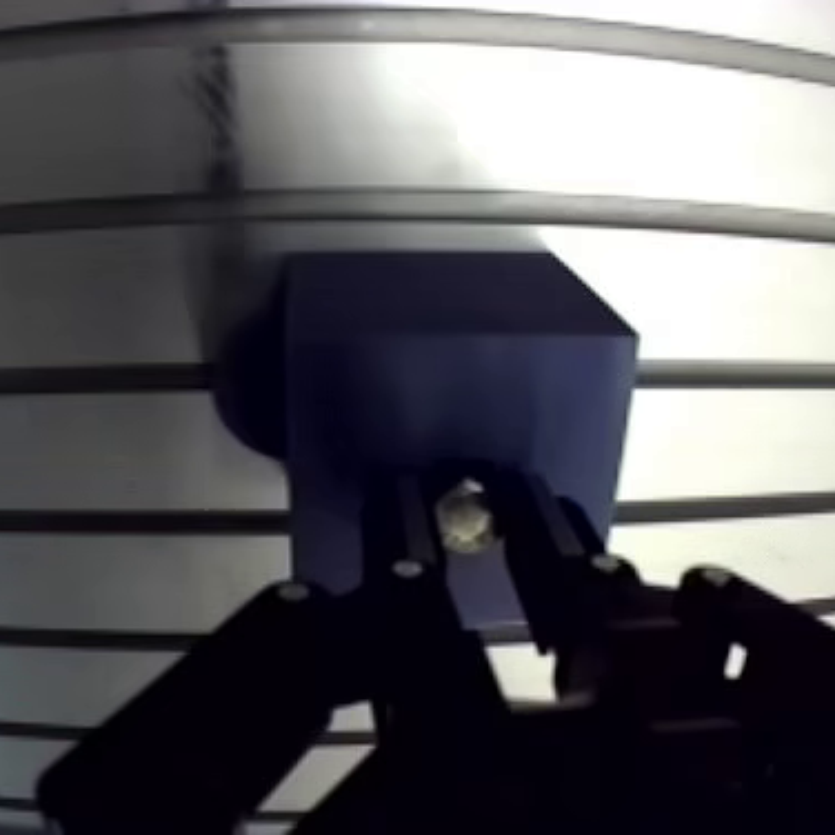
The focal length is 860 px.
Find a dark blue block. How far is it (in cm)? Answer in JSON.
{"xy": [456, 349], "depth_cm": 17.2}
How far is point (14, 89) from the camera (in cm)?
20.8
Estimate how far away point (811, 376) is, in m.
0.254
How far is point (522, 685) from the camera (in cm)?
30.4
